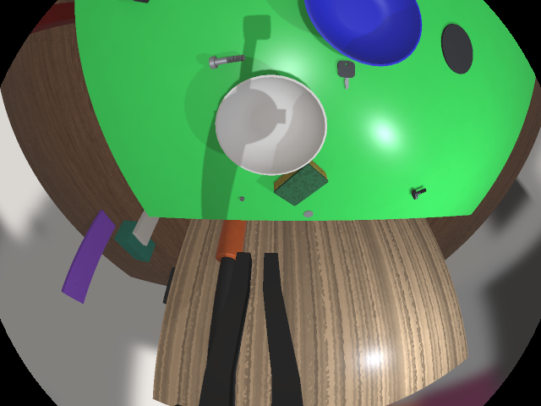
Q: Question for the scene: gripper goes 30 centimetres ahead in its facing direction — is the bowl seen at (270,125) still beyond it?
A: no
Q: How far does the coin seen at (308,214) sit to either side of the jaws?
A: right by 9.5 centimetres
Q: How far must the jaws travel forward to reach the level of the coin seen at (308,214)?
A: 22.2 centimetres
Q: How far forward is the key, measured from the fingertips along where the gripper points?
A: 21.6 centimetres
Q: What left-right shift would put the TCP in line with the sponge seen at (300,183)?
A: right by 6.0 centimetres
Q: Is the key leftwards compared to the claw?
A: no
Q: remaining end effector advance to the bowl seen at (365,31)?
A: 21.5 centimetres
